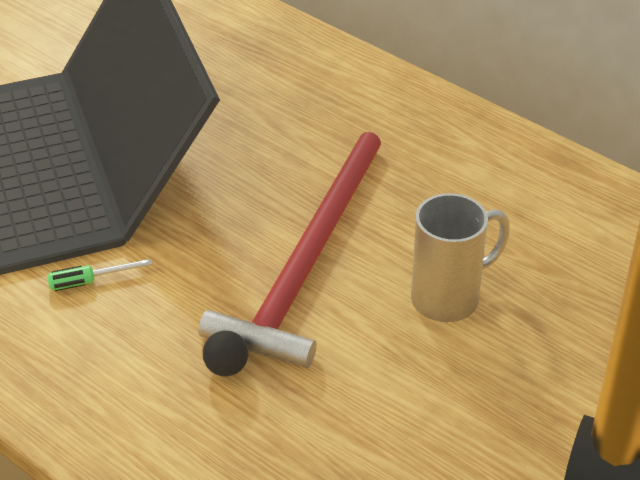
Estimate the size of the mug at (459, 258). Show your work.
True span ≈ 12.1 cm
Edges: (456, 320), (464, 196)
Span in the image = sqrt((464 - 456)^2 + (320 - 196)^2) = 124 px
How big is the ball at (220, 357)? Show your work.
True span ≈ 4.1 cm
Edges: (209, 369), (241, 337)
Span in the image = sqrt((241 - 209)^2 + (369 - 337)^2) = 45 px
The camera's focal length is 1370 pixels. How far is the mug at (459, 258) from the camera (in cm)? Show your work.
Distance = focal length * true span / span in the image = 1370 * 12.1 / 124 = 133.7 cm
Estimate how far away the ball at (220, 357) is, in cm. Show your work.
Distance = focal length * true span / span in the image = 1370 * 4.1 / 45 = 124.8 cm
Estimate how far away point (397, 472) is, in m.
1.199
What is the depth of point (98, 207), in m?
1.433
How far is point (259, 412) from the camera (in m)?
1.249
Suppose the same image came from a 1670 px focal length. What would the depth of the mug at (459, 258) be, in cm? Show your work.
Distance = focal length * true span / span in the image = 1670 * 12.1 / 124 = 163.0 cm
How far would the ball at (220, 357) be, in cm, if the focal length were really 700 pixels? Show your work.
Distance = focal length * true span / span in the image = 700 * 4.1 / 45 = 63.8 cm
